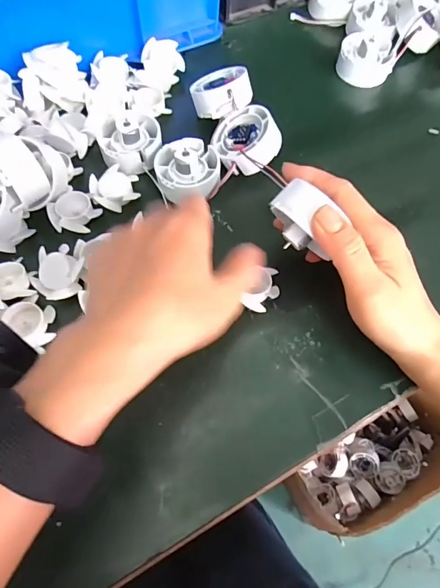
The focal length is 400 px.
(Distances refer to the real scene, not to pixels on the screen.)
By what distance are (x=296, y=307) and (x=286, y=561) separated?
37.9cm

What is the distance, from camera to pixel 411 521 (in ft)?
2.895

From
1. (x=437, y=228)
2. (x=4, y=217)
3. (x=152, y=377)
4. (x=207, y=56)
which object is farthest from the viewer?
(x=207, y=56)

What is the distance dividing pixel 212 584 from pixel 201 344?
405 mm

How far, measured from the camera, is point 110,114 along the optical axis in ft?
1.143

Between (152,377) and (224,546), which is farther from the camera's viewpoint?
(224,546)

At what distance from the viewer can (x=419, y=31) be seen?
0.413m

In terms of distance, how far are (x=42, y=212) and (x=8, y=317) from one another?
0.304 feet

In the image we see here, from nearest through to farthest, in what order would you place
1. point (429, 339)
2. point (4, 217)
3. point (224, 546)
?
point (429, 339)
point (4, 217)
point (224, 546)

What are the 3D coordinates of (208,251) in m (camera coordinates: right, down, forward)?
(-0.007, -0.024, 0.220)

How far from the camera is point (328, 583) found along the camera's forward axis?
32.12 inches

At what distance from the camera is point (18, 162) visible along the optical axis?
0.278 metres

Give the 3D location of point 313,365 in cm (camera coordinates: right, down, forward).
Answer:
(6.6, 5.1, 28.2)

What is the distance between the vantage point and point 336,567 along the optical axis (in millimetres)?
824

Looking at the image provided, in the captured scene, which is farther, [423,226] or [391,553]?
[391,553]

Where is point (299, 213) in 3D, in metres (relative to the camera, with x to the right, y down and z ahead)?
(0.048, -0.049, 0.239)

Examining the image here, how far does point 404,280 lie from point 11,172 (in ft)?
0.876

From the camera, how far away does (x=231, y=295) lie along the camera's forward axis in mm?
216

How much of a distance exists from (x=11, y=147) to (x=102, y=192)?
74 millimetres

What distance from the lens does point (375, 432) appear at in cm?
79.0

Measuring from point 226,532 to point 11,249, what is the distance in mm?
416

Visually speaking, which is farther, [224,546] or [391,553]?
[391,553]

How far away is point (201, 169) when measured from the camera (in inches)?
13.28
